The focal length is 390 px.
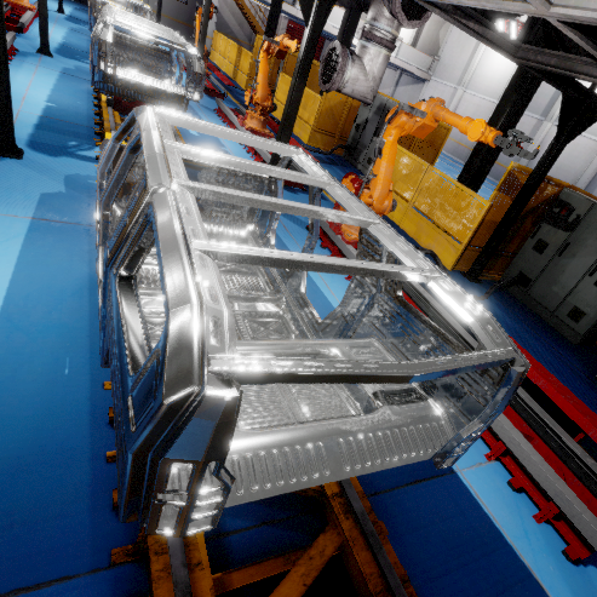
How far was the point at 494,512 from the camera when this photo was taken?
124 inches

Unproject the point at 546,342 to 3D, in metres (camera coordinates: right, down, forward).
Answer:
(4.42, 0.80, 6.57)

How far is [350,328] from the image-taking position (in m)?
3.16

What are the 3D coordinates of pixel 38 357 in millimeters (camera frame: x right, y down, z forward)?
(-2011, 480, 3117)

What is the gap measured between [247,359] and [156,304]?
2617 mm

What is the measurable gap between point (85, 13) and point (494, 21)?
24.2 meters

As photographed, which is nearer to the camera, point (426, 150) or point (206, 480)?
point (206, 480)

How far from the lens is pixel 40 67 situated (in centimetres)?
1029

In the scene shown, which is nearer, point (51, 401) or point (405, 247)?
point (405, 247)

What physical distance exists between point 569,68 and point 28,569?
694cm

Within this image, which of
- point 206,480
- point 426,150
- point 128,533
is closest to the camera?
point 206,480

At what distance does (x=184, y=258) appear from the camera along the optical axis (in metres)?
1.42

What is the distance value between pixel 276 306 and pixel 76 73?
10665 millimetres

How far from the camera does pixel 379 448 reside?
6.26 ft

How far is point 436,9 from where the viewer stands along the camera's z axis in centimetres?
472

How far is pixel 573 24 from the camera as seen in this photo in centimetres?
323

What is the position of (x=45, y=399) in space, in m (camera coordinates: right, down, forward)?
(-1.80, 0.73, 2.84)

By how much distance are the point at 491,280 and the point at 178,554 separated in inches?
324

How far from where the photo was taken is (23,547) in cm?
206

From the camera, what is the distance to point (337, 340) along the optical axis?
271 centimetres

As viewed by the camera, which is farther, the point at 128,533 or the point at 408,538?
the point at 408,538

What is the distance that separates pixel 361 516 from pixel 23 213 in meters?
4.85

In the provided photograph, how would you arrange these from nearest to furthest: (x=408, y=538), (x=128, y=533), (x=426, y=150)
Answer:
(x=128, y=533), (x=408, y=538), (x=426, y=150)
